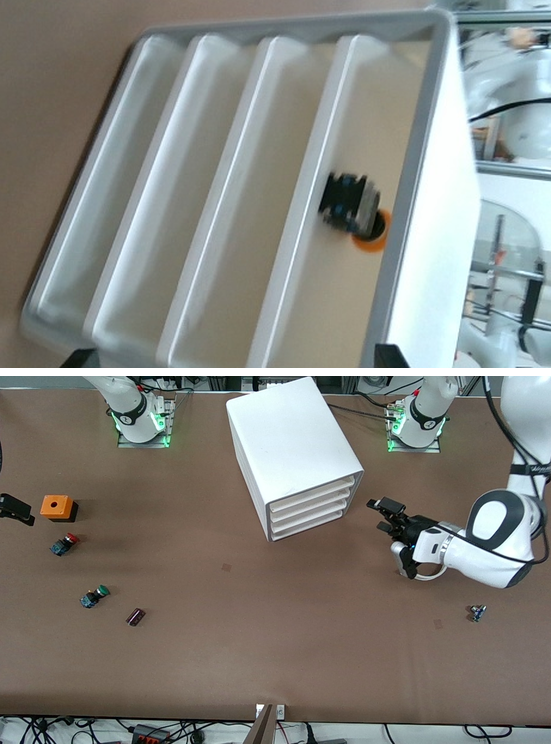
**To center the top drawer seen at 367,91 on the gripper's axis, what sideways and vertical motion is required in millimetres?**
83 mm to the right, 111 mm up

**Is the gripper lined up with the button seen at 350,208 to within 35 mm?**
no

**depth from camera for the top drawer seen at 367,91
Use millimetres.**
342 mm

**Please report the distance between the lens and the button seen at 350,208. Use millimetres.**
315 mm

